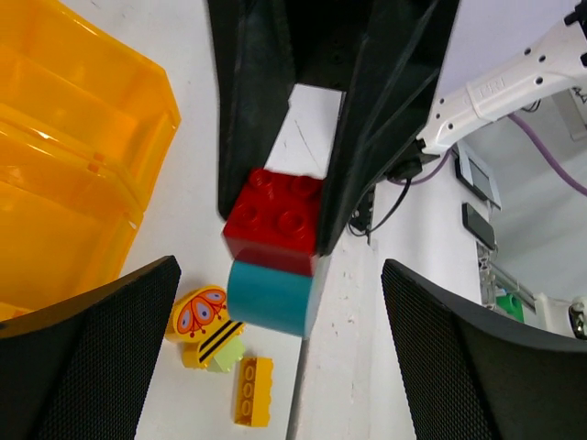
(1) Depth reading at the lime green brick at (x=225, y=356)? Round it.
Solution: Close to 34 cm.
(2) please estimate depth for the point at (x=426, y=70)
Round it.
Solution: Approximately 13 cm.
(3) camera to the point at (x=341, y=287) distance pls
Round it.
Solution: Somewhere near 52 cm.
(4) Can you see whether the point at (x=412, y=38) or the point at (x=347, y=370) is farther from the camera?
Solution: It's the point at (x=347, y=370).
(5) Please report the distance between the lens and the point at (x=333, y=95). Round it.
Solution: Around 66 cm.
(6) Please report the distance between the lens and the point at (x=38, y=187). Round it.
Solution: The camera is 29 cm from the point at (x=38, y=187).
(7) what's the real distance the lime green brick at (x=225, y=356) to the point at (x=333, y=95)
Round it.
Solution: I'd say 50 cm.
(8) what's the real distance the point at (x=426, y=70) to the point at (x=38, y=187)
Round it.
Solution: The distance is about 30 cm.
